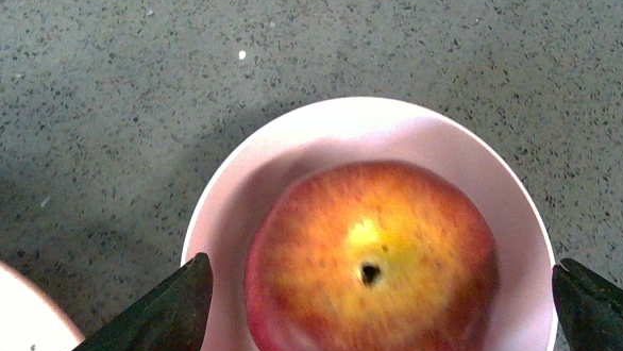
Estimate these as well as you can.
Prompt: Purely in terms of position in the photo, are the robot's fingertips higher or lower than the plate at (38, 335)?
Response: higher

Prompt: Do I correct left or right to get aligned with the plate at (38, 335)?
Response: left

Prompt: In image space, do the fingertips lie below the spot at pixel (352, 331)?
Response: no

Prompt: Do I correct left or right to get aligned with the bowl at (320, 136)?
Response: left

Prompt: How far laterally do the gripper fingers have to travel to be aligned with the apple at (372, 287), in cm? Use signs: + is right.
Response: -0.1

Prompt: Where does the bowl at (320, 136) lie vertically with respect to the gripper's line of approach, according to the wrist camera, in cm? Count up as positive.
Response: +0.8

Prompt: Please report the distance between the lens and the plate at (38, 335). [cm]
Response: 13.7

